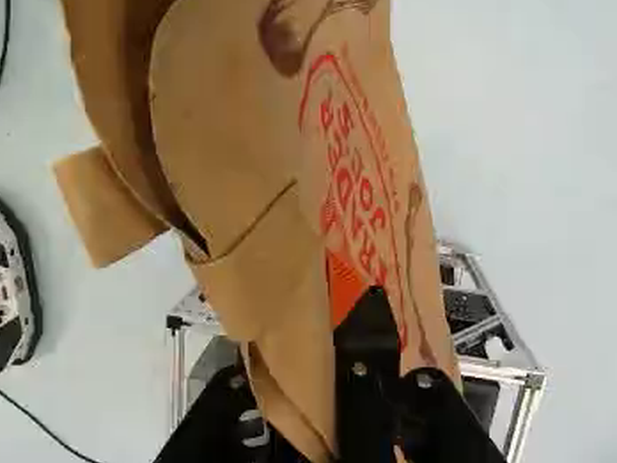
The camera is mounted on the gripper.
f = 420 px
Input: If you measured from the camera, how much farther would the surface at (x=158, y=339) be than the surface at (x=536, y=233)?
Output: around 0.9 ft
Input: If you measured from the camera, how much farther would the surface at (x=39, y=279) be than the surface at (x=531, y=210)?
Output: around 0.9 ft
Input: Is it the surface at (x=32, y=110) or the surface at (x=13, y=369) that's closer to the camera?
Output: the surface at (x=32, y=110)
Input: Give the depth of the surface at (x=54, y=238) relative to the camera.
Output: around 4.2 ft
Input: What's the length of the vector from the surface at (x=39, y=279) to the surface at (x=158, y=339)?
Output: around 1.3 ft
